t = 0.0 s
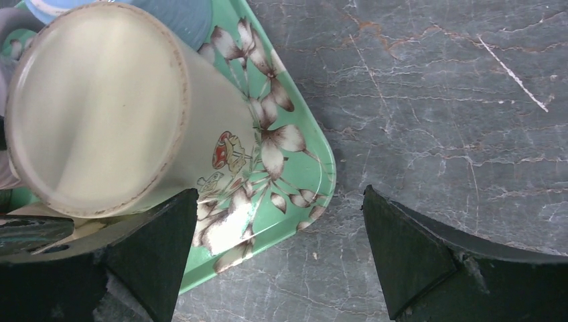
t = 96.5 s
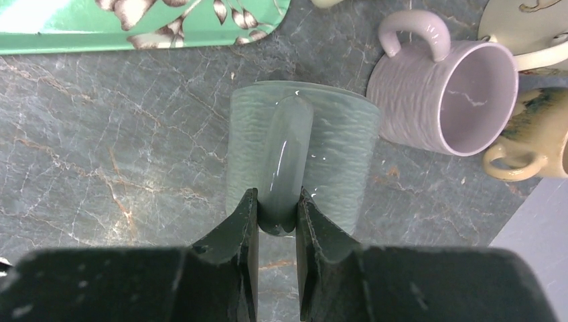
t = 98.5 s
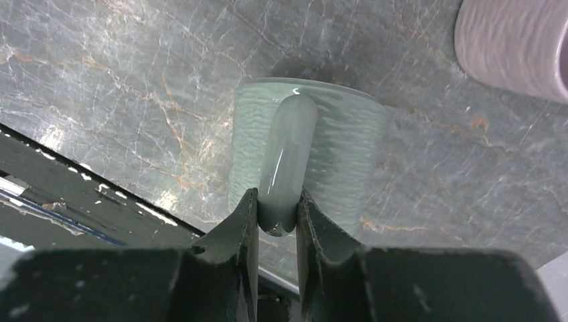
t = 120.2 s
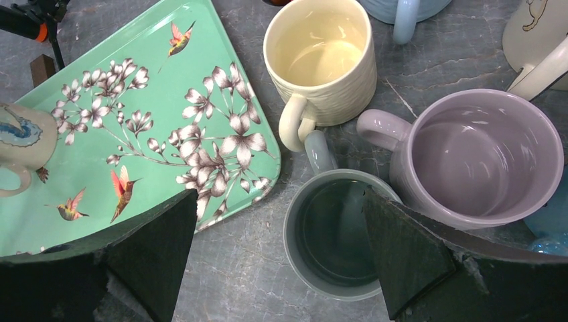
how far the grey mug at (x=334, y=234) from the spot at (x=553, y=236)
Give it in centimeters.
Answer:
Roughly 16.5 centimetres
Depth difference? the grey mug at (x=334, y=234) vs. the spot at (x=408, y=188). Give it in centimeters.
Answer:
Roughly 7.2 centimetres
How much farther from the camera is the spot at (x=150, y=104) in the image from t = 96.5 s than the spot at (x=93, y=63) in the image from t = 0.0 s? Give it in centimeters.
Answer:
8.8 centimetres
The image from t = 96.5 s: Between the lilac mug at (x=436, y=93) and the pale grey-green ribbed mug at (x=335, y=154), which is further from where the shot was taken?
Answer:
The lilac mug
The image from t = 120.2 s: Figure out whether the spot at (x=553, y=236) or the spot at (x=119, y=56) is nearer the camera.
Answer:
The spot at (x=553, y=236)
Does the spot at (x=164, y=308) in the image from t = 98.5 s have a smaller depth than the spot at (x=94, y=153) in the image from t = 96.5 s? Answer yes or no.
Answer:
Yes
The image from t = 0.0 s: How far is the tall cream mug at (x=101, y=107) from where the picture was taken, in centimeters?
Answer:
Roughly 13.4 centimetres
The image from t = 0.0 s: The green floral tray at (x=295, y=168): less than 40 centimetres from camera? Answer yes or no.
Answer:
Yes
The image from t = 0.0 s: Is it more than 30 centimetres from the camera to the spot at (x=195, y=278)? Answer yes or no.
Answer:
No
